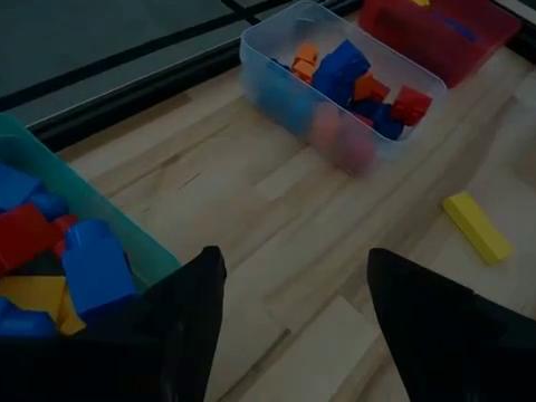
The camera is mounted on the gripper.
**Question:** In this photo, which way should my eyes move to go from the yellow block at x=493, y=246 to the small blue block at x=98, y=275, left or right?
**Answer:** left

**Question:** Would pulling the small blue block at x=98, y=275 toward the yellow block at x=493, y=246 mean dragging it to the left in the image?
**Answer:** no

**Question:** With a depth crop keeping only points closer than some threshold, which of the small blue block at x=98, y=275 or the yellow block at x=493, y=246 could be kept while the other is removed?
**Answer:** the small blue block

